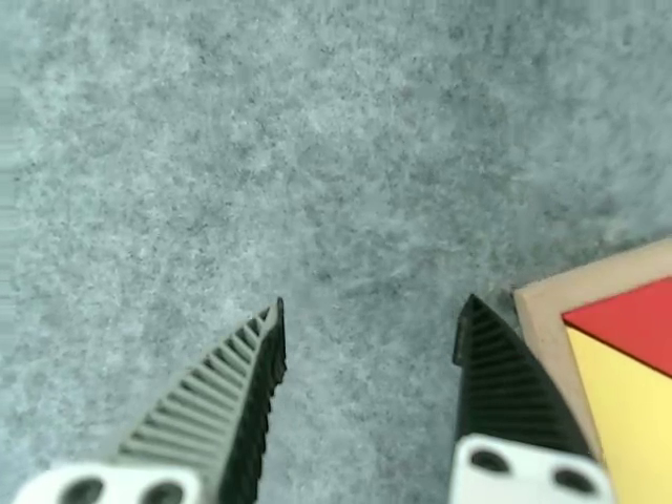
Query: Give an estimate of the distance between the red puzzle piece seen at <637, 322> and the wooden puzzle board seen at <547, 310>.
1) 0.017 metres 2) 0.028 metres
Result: 2) 0.028 metres
